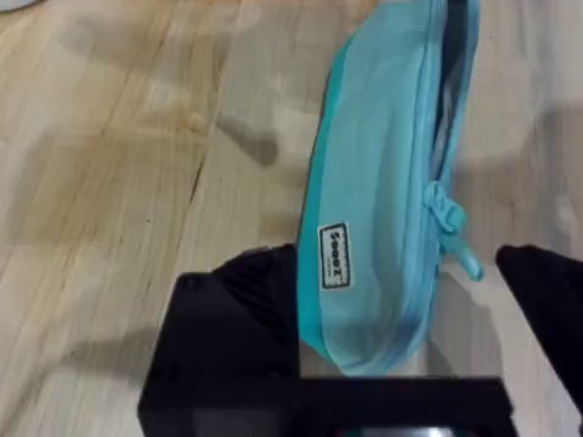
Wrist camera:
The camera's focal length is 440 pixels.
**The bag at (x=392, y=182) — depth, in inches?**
7.9 in

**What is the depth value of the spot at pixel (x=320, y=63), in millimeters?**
325 mm

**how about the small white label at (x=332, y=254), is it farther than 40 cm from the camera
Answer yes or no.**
no

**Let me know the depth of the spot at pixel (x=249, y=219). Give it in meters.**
0.276 m

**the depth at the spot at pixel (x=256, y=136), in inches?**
11.7 in

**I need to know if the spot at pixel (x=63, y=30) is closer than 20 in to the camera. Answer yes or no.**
yes

